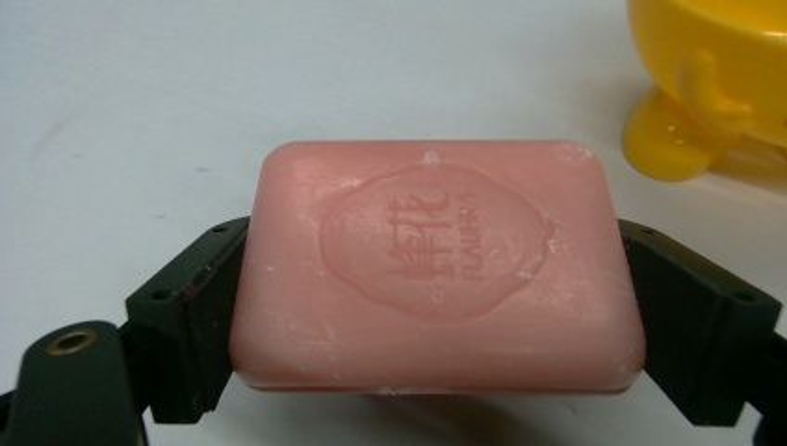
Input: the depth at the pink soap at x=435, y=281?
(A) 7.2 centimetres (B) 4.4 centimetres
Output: (A) 7.2 centimetres
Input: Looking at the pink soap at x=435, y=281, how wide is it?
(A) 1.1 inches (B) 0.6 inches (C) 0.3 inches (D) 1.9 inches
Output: (D) 1.9 inches
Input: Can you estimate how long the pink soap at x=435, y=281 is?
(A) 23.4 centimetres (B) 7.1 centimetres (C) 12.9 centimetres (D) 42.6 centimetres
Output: (B) 7.1 centimetres
